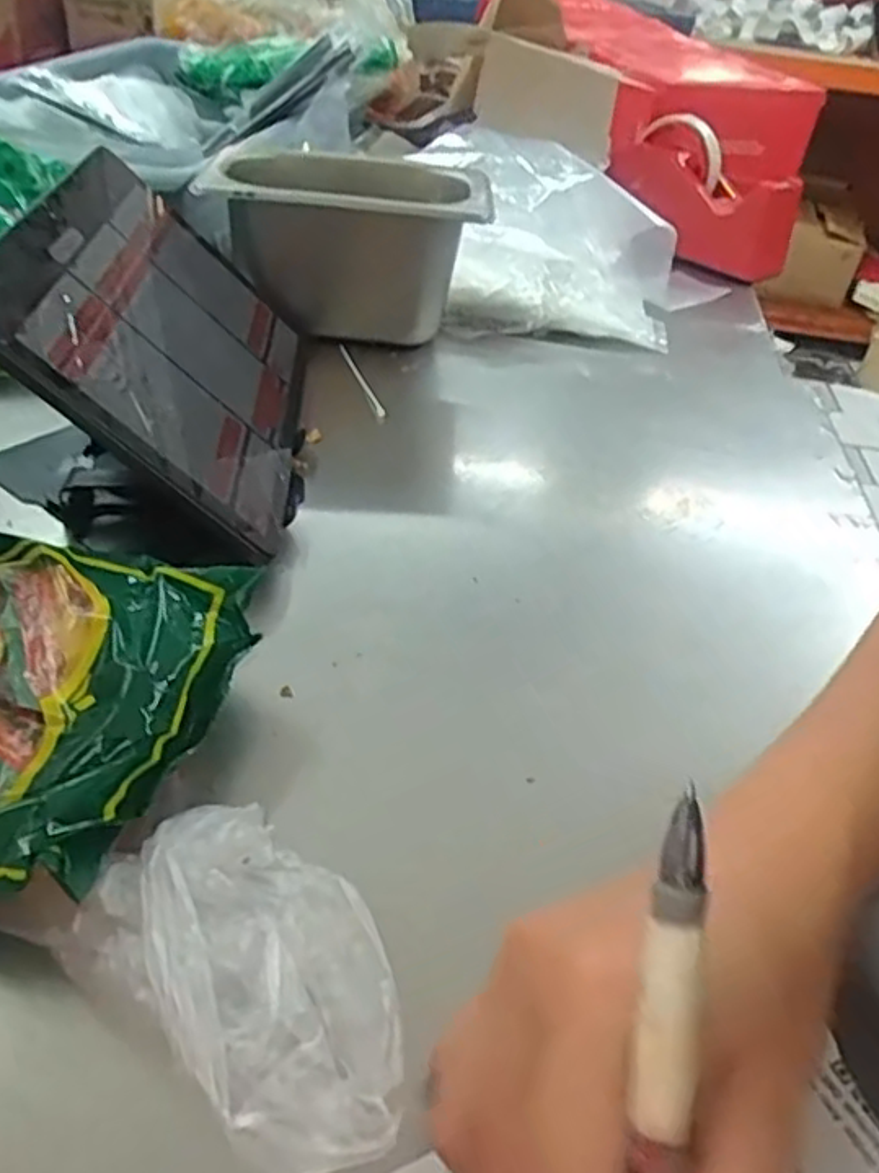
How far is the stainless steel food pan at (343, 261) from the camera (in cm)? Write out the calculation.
Edges: (194, 187), (493, 218)
Actual size ≈ 20.1 cm
Size in pixels = √((493 − 194)² + (218 − 187)²) = 301 px
Focal length ≈ 930 px
Depth = focal length × actual size / size in pixels = 930 × 20.1 / 301 = 62.1 cm
